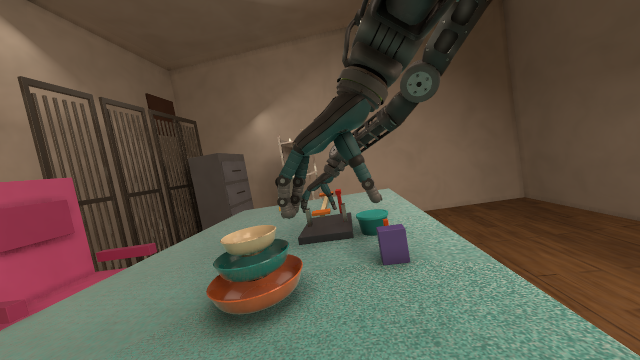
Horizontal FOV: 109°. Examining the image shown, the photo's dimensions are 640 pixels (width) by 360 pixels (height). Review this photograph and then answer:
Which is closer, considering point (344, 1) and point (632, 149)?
point (632, 149)

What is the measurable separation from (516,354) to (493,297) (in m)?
0.108

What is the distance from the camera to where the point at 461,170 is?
11.408ft

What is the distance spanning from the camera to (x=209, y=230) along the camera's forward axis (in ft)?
4.043

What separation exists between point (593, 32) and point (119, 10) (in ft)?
15.778

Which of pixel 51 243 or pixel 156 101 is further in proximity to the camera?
pixel 156 101

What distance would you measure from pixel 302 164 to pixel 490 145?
13.244ft

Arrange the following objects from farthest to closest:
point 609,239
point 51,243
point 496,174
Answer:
point 496,174
point 609,239
point 51,243

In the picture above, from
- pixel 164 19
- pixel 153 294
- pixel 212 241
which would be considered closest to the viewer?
pixel 153 294

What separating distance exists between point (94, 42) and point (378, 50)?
3.982m

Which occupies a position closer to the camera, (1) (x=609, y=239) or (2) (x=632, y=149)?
(1) (x=609, y=239)

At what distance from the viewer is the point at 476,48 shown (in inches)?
130.30

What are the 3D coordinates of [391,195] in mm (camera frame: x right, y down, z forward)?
(417, 90, 1332)

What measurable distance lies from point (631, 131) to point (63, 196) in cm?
435.9

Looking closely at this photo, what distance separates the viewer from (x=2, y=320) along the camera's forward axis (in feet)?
2.676

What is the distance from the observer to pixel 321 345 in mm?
318

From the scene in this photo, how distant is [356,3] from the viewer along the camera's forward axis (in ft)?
9.843

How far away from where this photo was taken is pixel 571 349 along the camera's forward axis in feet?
0.827

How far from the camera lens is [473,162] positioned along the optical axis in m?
3.448

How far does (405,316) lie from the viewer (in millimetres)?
346

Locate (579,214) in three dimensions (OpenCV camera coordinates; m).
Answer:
(2.780, 0.370, 2.444)

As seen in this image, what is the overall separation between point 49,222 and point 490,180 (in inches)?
181.33

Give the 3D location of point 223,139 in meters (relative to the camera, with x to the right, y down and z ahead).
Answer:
(-1.638, -0.687, 3.873)
